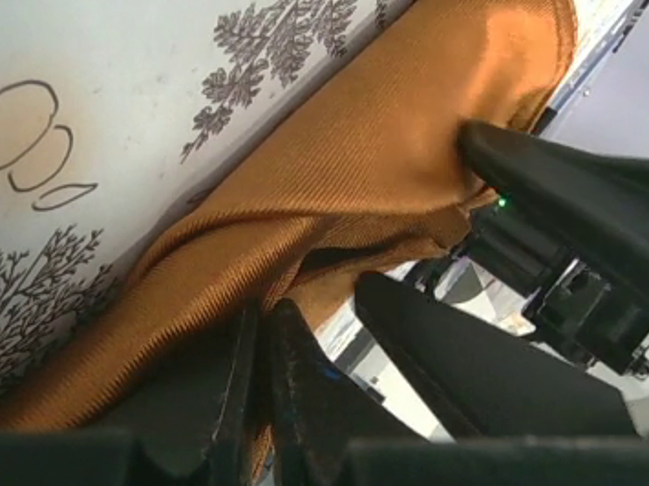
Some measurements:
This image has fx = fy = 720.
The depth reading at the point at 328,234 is 124 millimeters.
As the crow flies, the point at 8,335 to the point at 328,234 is 56 millimeters.
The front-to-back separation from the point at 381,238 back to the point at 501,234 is 375 millimeters.
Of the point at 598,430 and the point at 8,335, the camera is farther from the point at 598,430.
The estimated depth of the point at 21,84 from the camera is 62 millimeters.
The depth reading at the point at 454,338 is 162 millimeters.
